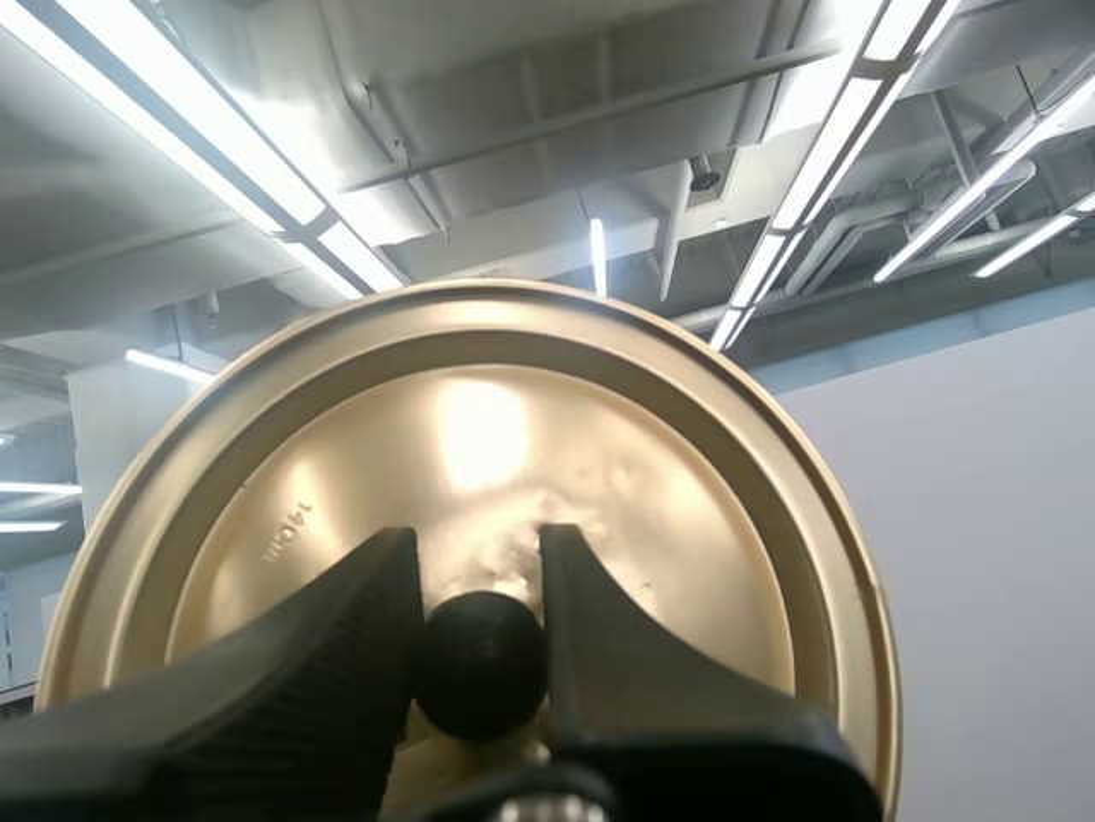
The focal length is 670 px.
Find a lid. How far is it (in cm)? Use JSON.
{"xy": [473, 415], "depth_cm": 14.7}
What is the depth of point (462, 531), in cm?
14.1
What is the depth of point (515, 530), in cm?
14.2
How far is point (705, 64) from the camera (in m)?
2.063
